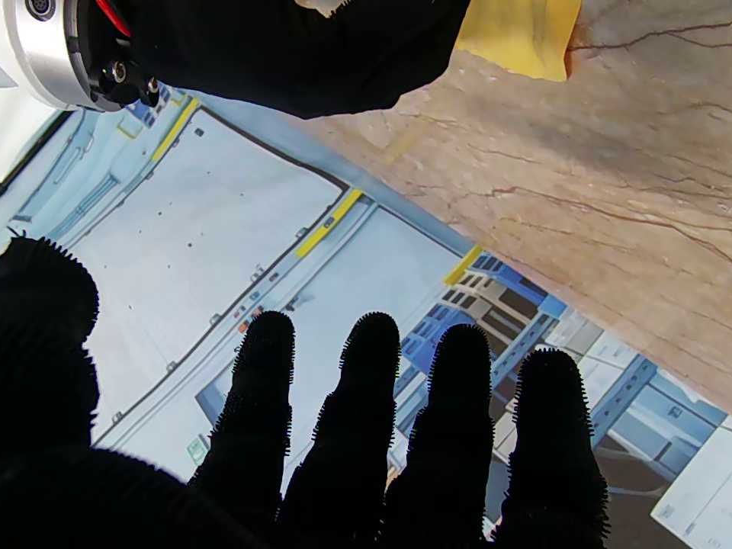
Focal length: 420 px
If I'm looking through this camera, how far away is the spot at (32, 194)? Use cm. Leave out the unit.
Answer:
99.3
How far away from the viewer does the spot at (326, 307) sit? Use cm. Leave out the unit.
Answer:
57.7
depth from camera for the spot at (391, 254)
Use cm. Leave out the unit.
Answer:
59.0
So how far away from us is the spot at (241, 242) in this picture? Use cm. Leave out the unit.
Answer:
68.6
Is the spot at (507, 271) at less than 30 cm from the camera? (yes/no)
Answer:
No
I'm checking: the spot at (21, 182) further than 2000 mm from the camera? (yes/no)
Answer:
No
